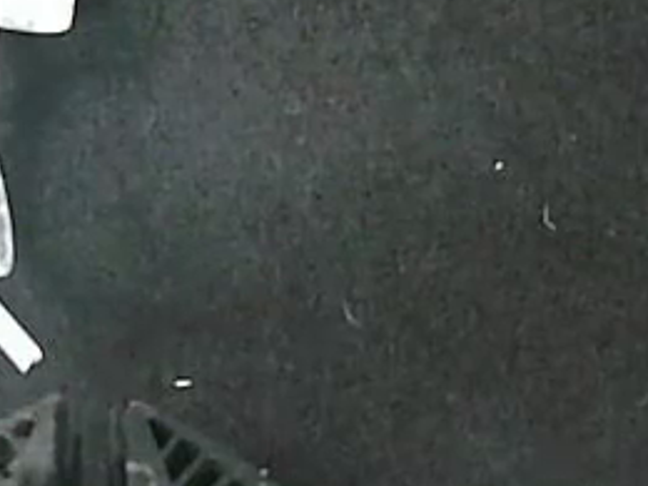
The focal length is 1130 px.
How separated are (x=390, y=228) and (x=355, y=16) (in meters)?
0.029

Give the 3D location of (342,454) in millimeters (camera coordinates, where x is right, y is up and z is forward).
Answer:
(2, -29, 154)

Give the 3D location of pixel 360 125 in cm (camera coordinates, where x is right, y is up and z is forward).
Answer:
(0.5, 1.6, 15.7)

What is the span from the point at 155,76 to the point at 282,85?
1.8 cm

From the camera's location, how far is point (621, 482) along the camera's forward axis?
15.6cm

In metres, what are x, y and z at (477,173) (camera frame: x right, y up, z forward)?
(0.020, 0.009, 0.157)

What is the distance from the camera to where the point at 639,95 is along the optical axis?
15.9cm

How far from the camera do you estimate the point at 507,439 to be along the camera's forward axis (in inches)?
6.12

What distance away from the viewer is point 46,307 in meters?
0.152

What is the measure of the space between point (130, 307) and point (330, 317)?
0.090ft

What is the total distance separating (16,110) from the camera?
15.3 centimetres

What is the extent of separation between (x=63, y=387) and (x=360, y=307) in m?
0.042

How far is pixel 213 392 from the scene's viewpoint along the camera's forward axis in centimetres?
15.3

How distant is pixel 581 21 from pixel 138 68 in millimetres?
60

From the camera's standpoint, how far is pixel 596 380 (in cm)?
15.7

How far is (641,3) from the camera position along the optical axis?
160mm

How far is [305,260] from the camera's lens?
0.156m
